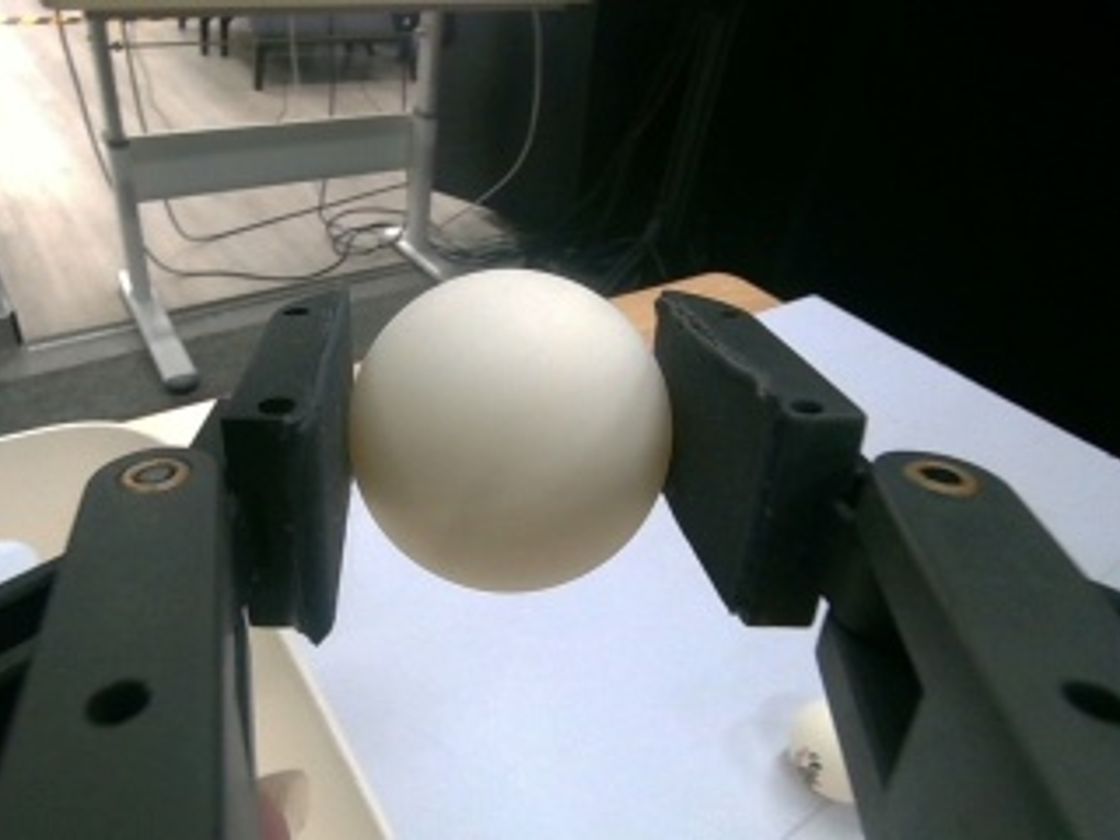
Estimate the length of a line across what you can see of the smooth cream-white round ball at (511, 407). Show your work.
Real span ≈ 4.5 cm
Edge pixels: (511, 271), (511, 589)
Span in the image = 589 − 271 = 318 px
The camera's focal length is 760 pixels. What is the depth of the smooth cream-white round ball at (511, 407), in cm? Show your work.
Distance = focal length × real span / span in the image = 760 × 4.5 / 318 = 10.8 cm
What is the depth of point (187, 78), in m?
3.483
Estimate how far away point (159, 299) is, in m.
1.907
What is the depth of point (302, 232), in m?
2.308
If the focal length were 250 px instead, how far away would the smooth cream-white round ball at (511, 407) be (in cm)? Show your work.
Distance = focal length × real span / span in the image = 250 × 4.5 / 318 = 3.5 cm
